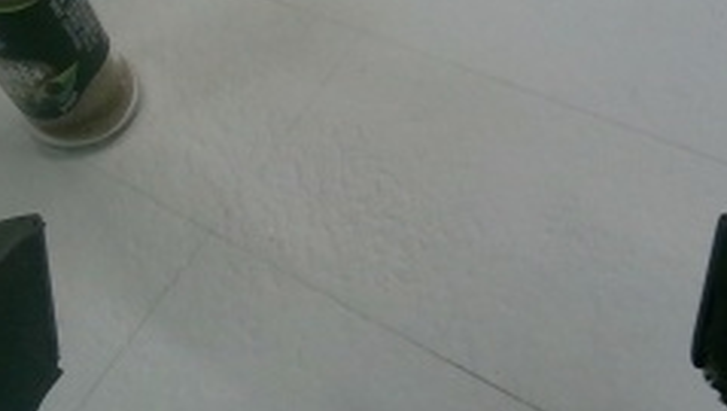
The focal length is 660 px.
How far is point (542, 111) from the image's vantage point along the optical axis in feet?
0.708

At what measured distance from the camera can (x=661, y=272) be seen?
18.6 cm

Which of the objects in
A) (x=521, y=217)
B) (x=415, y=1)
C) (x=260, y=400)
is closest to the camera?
(x=260, y=400)

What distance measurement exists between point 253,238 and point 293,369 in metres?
0.042

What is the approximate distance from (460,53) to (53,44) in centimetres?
13.1

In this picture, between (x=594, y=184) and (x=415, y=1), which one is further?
(x=415, y=1)

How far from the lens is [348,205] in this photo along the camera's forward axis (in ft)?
0.666

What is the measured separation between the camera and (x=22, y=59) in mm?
178

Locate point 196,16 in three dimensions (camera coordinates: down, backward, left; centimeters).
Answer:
(-7.2, -24.9, 6.4)

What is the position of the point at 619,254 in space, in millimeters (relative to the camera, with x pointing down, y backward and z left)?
(14, -190, -71)

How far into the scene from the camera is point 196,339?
0.184 meters

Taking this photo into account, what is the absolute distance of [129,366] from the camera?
18.1 centimetres

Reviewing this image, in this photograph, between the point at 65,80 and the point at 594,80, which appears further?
the point at 594,80

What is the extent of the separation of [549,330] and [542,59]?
95mm

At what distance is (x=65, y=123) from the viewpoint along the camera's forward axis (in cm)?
20.5

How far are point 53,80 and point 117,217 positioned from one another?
0.046m

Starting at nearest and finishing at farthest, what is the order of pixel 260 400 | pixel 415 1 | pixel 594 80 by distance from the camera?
pixel 260 400 < pixel 594 80 < pixel 415 1

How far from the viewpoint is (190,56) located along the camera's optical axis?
239 millimetres

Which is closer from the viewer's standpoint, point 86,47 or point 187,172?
point 86,47

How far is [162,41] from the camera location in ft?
0.800

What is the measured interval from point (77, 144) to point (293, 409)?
4.52 inches

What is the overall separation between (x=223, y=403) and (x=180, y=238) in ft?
0.175

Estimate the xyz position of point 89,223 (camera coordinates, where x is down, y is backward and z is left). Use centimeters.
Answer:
(0.6, -20.6, 8.8)
